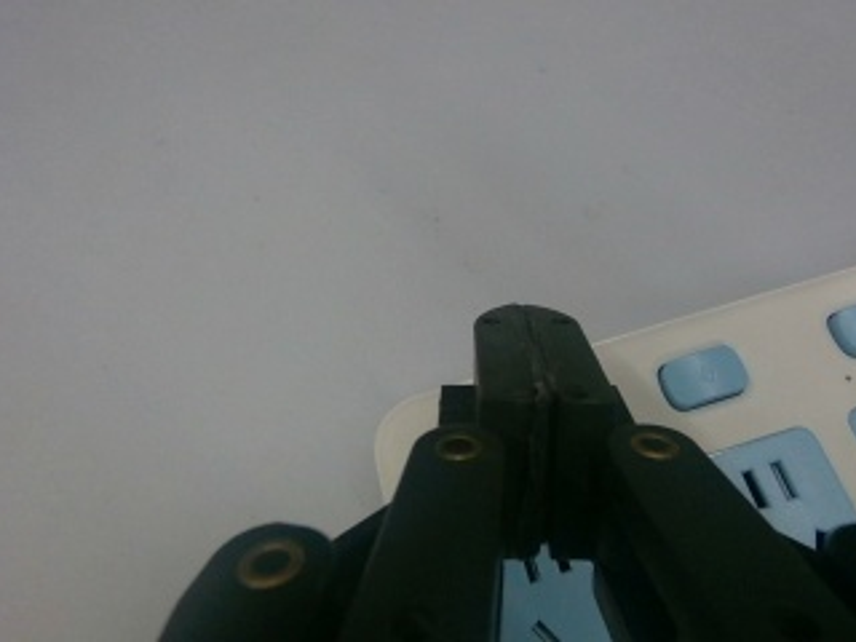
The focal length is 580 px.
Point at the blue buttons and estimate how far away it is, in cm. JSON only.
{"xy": [704, 375], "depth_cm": 12.6}
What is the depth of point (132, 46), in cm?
22.9
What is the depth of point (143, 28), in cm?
23.4
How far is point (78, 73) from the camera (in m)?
0.225
